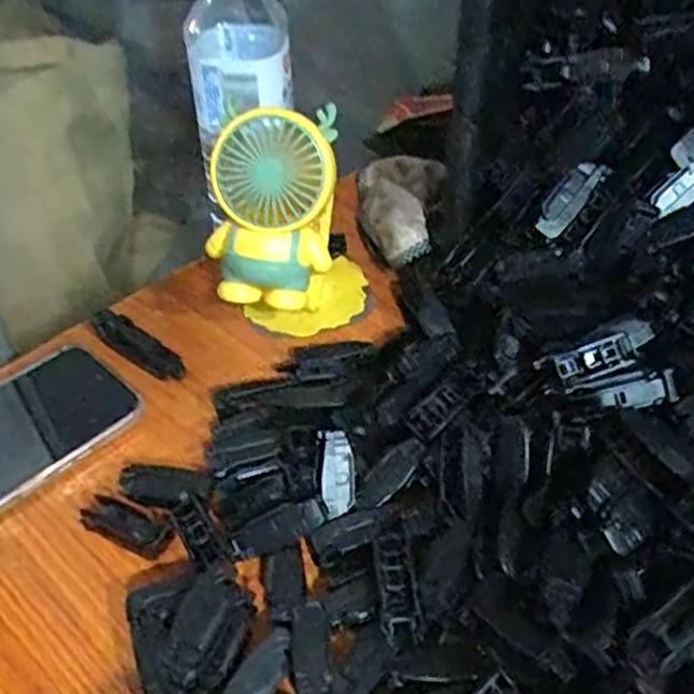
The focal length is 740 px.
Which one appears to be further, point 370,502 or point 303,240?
point 303,240

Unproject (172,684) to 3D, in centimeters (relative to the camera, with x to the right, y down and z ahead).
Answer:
(-7.2, 13.9, 30.5)

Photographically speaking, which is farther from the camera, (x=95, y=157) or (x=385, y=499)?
(x=95, y=157)

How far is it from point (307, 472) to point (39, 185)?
1.359 ft

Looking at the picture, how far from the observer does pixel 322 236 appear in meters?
0.44

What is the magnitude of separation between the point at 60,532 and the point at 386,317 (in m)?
0.25

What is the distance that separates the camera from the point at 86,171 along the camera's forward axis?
2.252 ft

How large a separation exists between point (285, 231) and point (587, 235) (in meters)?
0.17

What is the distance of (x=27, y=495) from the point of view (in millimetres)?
390

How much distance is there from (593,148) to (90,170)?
465 mm

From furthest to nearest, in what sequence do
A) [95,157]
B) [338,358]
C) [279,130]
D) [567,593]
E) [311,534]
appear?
[95,157], [338,358], [279,130], [311,534], [567,593]

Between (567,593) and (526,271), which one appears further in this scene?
(526,271)

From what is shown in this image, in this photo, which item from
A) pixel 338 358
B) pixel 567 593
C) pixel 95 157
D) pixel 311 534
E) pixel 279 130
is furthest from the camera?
pixel 95 157

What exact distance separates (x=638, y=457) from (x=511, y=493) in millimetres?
59

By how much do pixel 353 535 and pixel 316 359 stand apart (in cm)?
13.1

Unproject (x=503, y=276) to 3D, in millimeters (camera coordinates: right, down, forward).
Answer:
(89, -40, 419)

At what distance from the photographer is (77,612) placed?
13.68 inches

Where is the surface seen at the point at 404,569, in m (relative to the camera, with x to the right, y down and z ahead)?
(0.026, 0.100, 0.332)

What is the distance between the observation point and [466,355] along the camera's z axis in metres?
0.41

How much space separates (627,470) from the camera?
327 mm

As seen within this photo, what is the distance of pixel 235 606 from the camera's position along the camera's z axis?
327 mm

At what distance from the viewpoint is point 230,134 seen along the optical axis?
0.39 m

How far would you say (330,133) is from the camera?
0.40 m
